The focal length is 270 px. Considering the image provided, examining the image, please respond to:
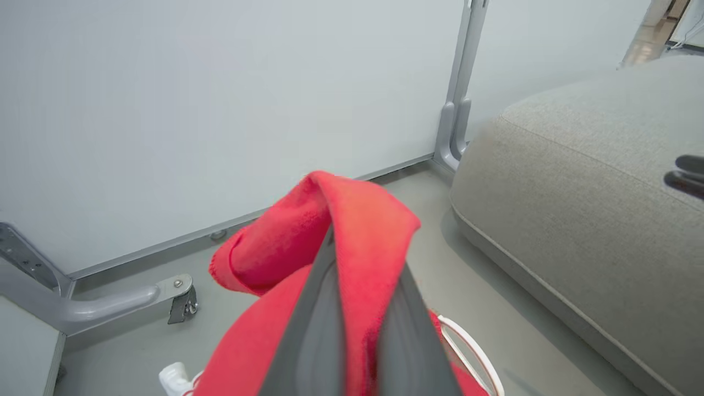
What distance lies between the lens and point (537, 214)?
416 millimetres

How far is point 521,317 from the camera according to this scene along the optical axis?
0.514 metres

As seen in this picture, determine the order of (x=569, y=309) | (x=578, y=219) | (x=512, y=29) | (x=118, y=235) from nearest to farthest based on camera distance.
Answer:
(x=578, y=219)
(x=569, y=309)
(x=118, y=235)
(x=512, y=29)

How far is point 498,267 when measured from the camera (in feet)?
1.977

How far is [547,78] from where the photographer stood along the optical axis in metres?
0.894

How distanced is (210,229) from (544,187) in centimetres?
65.0

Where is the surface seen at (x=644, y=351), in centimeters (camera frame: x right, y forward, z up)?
(39.6, 33.6, -22.1)

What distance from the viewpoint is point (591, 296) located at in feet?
1.251

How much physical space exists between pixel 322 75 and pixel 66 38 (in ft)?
1.240

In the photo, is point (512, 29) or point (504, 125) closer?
point (504, 125)

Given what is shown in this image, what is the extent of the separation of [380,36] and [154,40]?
1.294 ft

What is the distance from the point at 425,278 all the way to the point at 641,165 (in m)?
0.400

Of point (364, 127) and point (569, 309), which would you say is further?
point (364, 127)

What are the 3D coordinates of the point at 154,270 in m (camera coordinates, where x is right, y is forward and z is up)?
(-0.455, 0.600, -0.187)

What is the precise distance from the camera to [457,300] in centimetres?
54.5

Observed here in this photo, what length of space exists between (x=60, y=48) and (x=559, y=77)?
1.279 m

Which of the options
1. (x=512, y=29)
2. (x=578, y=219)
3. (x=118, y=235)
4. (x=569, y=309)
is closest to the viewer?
(x=578, y=219)

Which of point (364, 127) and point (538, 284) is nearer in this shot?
point (538, 284)

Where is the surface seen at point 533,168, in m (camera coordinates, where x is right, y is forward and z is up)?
(0.280, 0.412, 0.033)

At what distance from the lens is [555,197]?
1.276ft

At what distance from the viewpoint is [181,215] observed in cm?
54.6

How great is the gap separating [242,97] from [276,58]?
0.092m

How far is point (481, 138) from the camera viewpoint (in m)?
0.496
